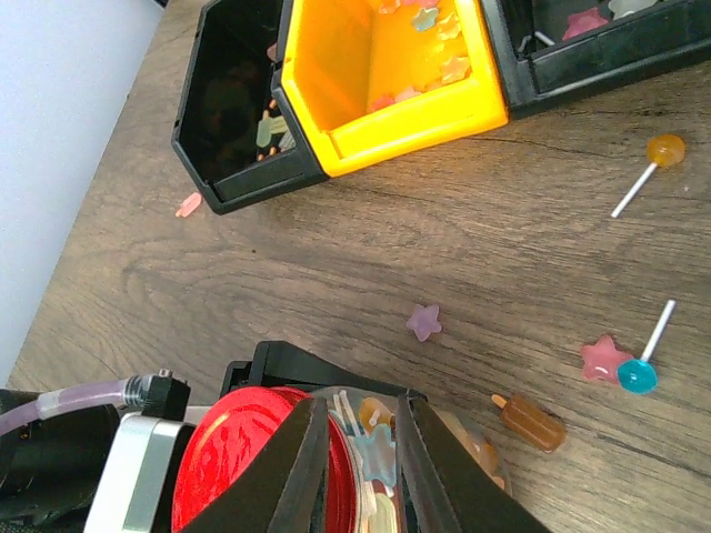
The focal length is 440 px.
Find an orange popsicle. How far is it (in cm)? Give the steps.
Position in the image: (531, 422)
Edges: (517, 433), (536, 406)
Size in pixels = √((536 − 517)² + (433 − 406)²) = 33 px
True size ≈ 1.6 cm
Depth = focal length × true size ÷ size in pixels = 440 × 1.6 ÷ 33 = 21.3 cm
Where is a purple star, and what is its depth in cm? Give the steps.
Position in the image: (423, 322)
Edges: (424, 305), (424, 341)
Size in pixels = 341 − 305 = 36 px
True size ≈ 2.0 cm
Depth = focal length × true size ÷ size in pixels = 440 × 2.0 ÷ 36 = 24.4 cm
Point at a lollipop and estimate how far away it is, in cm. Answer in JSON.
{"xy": [664, 150], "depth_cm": 19.4}
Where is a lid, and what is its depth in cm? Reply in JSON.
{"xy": [239, 455], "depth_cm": 12.2}
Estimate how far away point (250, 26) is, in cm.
38.5
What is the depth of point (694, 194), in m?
0.191
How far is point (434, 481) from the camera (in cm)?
6.1
